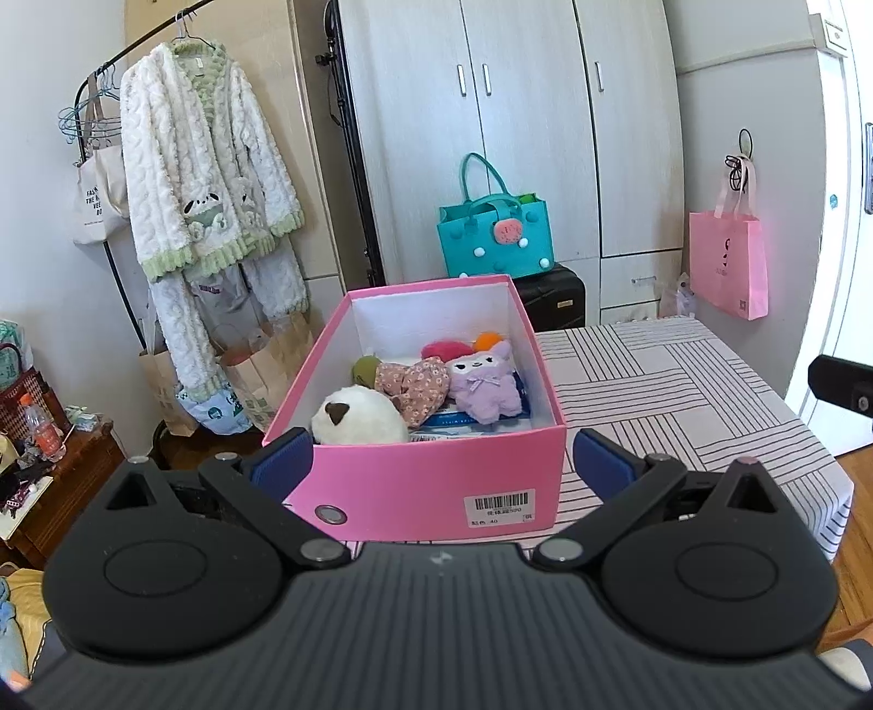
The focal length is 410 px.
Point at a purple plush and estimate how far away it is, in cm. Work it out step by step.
Pixel: (486, 385)
Opposite edges: (449, 391), (514, 379)
Apparent span = √((514 - 449)² + (391 - 379)²) = 66 px
Physical span ≈ 6.8 cm
Depth = focal length × physical span / apparent span = 410 × 6.8 / 66 = 42.2 cm
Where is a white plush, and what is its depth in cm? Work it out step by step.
Pixel: (358, 418)
Opposite edges: (314, 415), (400, 415)
Apparent span = 400 - 314 = 86 px
Physical span ≈ 7.4 cm
Depth = focal length × physical span / apparent span = 410 × 7.4 / 86 = 35.3 cm
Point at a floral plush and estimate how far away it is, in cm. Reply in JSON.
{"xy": [418, 388], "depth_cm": 39.8}
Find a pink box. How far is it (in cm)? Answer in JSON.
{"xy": [431, 492], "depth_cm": 26.3}
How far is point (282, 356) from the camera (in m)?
1.161
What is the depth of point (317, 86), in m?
1.151
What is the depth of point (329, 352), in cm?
41.8
